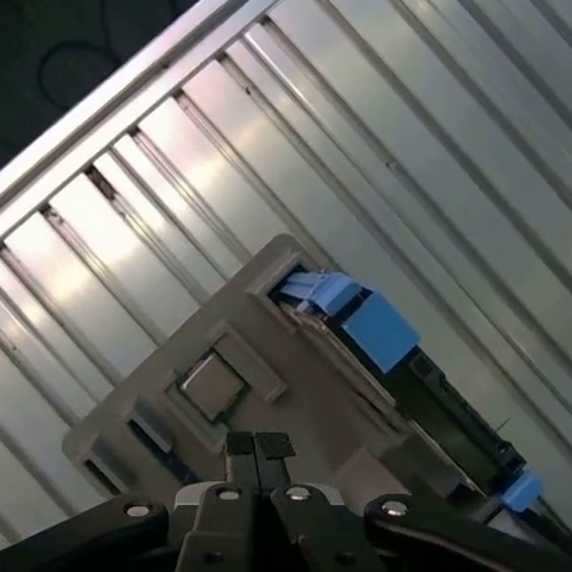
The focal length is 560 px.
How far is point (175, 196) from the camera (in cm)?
37.7
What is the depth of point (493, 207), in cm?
38.4
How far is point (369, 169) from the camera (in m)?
0.383
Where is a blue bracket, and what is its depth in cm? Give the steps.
Position in the image: (523, 491)
Edge pixels: (509, 508), (538, 475)
Span in the image = √((538 - 509)² + (508 - 475)²) = 44 px
Real span ≈ 1.7 cm
Distance from the camera = focal length · real span / span in the image = 560 · 1.7 / 44 = 21.6 cm
